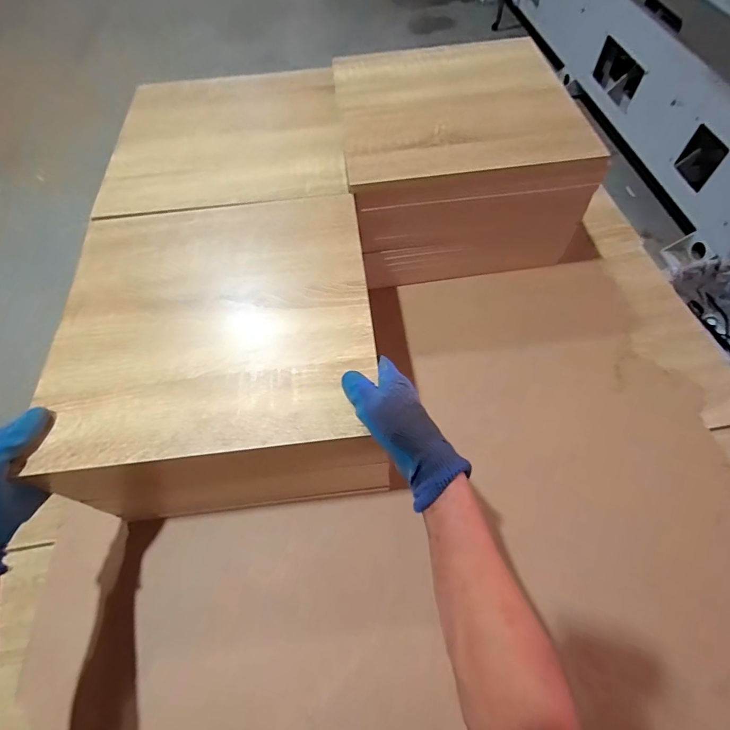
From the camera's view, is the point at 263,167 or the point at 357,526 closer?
the point at 357,526

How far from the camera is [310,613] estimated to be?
517 millimetres

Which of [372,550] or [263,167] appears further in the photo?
[263,167]

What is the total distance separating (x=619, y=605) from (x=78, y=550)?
725 millimetres

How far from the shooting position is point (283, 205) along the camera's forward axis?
60.5 cm

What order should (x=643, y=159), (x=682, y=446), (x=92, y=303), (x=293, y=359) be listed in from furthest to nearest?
1. (x=643, y=159)
2. (x=682, y=446)
3. (x=92, y=303)
4. (x=293, y=359)

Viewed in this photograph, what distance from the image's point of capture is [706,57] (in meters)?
1.750

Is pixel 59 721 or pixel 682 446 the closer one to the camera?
pixel 59 721

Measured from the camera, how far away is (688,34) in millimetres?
1810

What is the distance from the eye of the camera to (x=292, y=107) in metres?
0.732

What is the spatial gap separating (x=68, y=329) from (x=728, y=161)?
2467 millimetres

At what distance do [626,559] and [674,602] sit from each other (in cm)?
6.6

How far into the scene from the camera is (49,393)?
45.1 cm

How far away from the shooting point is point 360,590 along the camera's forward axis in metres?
0.528

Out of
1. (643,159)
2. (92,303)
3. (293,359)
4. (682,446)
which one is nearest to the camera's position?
(293,359)

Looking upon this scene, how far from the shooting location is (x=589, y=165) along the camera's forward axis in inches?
23.74

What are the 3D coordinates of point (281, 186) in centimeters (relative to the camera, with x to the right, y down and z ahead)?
(-12.9, -27.5, 62.9)

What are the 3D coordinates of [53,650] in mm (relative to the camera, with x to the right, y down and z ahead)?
(-387, 354, 507)

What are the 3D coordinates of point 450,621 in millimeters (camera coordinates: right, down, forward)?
(70, 209, 333)

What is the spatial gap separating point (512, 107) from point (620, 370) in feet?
1.510

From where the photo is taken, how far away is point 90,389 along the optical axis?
0.450 metres

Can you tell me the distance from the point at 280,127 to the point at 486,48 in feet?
1.377

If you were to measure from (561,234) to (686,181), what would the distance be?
1923 mm
